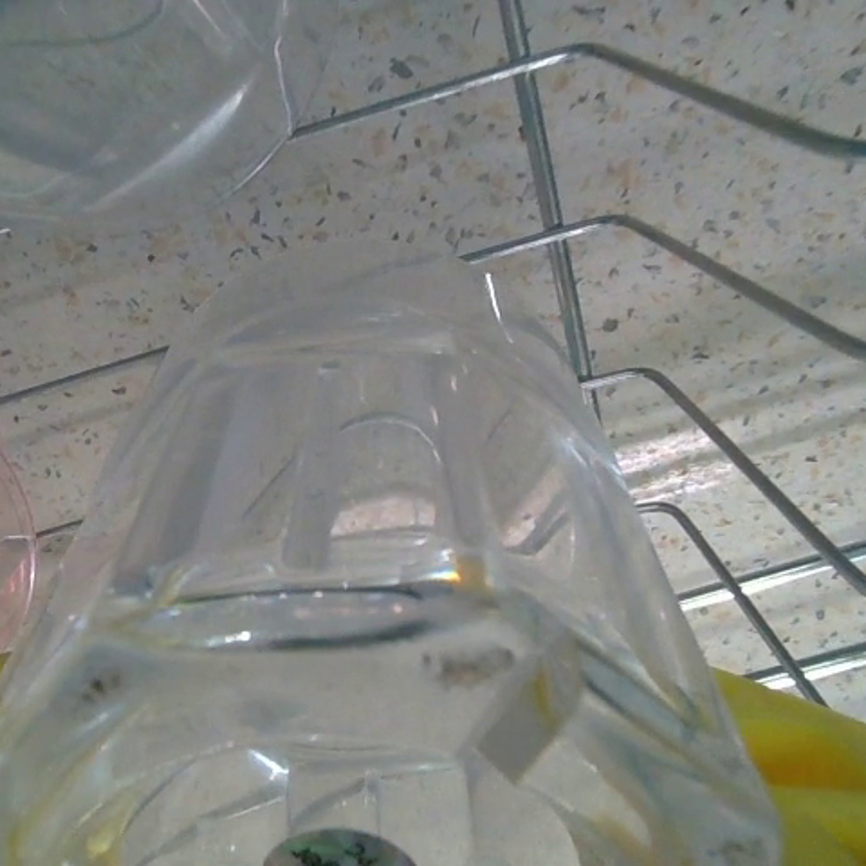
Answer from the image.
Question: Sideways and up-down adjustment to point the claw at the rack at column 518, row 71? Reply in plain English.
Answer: Relative to where the gripper currently aims, the rack lies 3.4 cm right and 7.4 cm up.

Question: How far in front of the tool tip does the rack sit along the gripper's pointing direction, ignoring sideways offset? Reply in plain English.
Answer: For the fingertips to be even with the rack, the arm must advance 9.8 cm.

